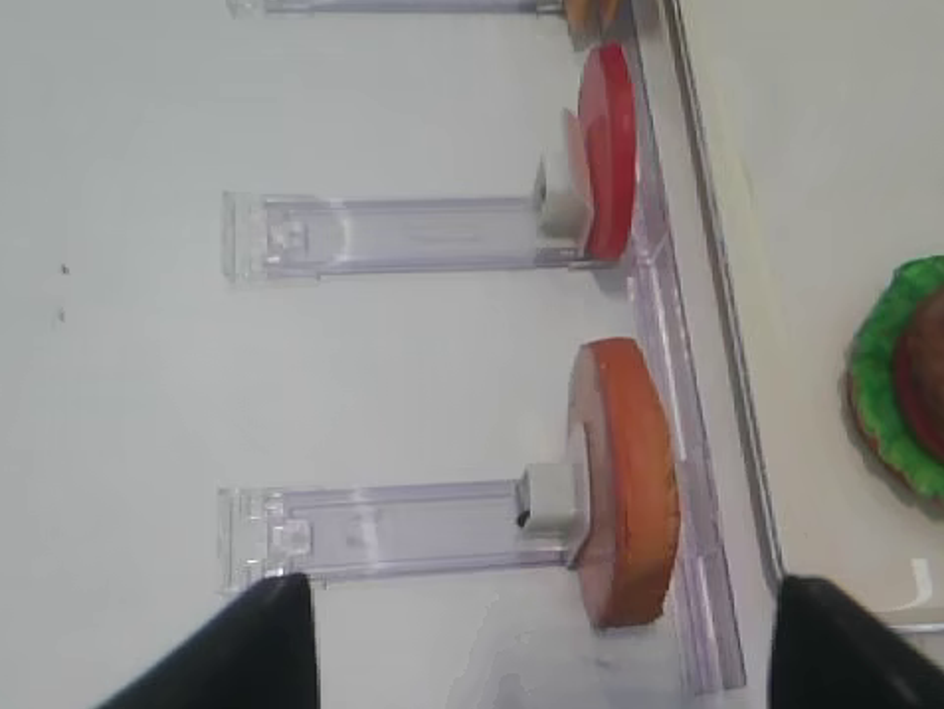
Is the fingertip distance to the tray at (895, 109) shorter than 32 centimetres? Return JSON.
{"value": false}

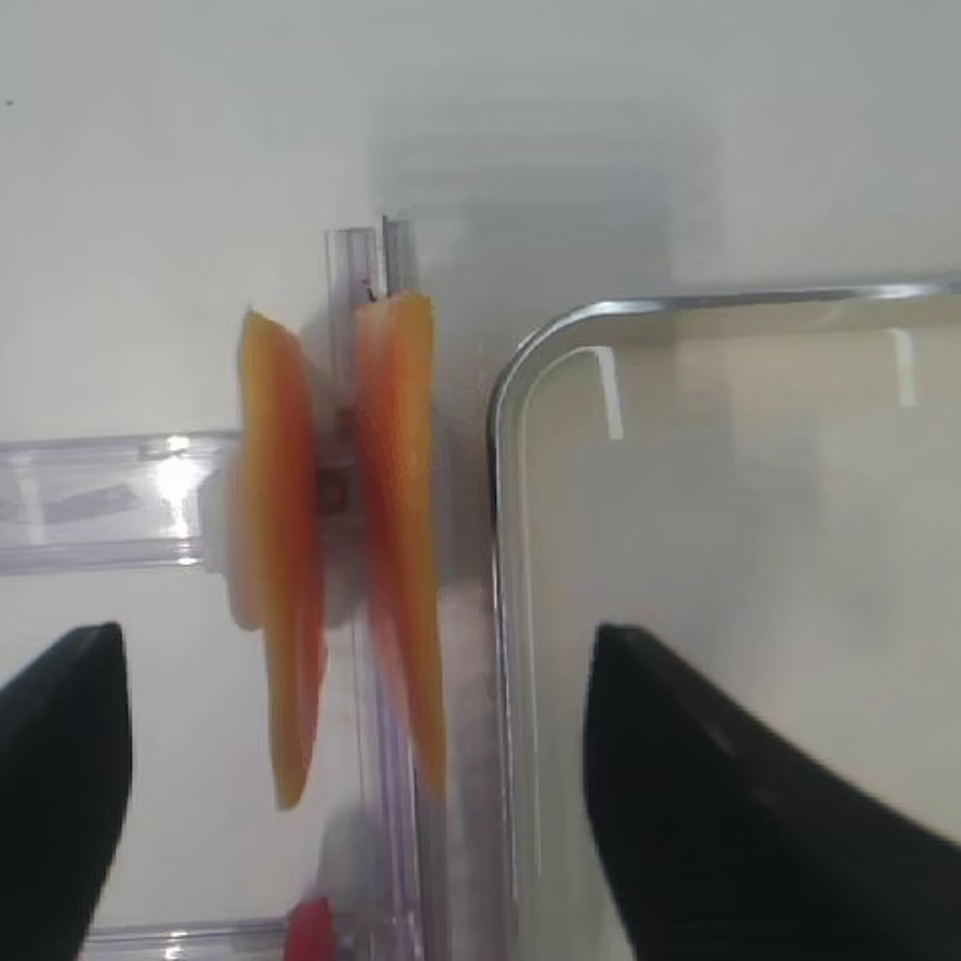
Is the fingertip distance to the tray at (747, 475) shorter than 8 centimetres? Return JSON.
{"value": false}

